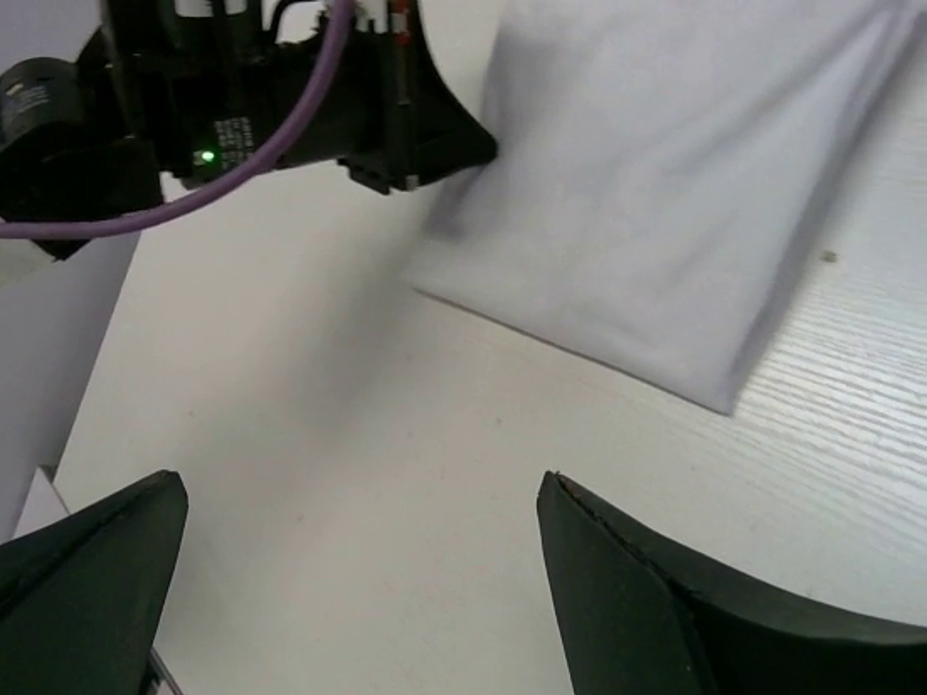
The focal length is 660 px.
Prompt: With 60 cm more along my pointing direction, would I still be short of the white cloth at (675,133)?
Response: No.

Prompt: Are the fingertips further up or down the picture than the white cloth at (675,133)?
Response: Down.

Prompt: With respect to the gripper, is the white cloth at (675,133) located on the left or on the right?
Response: Right.

